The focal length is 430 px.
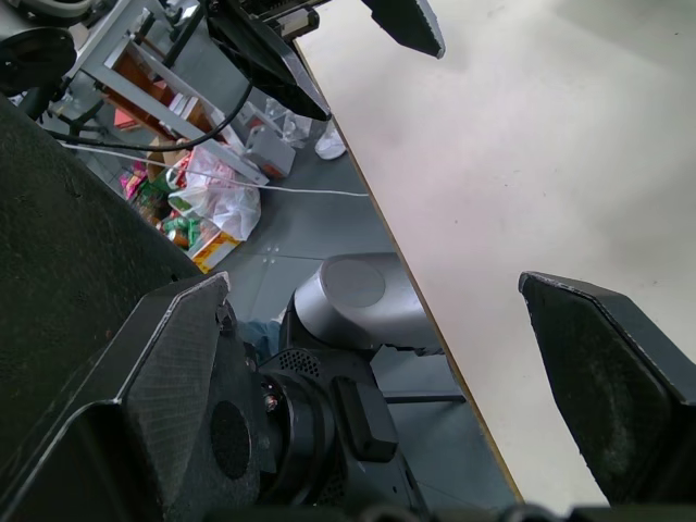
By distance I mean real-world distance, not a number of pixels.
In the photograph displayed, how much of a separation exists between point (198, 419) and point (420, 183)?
0.569 ft

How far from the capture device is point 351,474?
275mm

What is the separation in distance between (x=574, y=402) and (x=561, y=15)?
0.723 feet

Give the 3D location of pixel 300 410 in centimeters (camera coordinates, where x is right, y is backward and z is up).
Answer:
(-3.2, -28.1, -10.1)

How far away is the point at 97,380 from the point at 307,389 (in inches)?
9.81

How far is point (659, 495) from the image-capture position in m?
0.061

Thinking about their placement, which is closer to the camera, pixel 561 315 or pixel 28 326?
pixel 561 315

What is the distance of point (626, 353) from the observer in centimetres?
6.7

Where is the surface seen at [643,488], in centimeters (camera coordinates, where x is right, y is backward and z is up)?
(4.5, -6.4, -3.5)

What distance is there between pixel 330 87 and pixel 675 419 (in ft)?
0.845

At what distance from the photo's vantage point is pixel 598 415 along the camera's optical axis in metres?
0.074

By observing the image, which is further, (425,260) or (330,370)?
(330,370)

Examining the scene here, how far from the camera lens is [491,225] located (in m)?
0.193

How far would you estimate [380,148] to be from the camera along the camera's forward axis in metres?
0.246

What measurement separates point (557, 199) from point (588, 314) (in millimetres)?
120

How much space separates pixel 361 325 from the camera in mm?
390

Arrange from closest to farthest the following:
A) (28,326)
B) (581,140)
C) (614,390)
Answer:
(614,390)
(28,326)
(581,140)

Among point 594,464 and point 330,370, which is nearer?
point 594,464

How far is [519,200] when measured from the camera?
0.627 feet

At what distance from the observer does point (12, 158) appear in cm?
13.8

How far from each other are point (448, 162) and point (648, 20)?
109 millimetres

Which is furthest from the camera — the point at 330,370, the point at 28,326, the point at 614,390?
the point at 330,370

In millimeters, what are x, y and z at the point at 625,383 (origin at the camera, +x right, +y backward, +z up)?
(44, -67, -20)
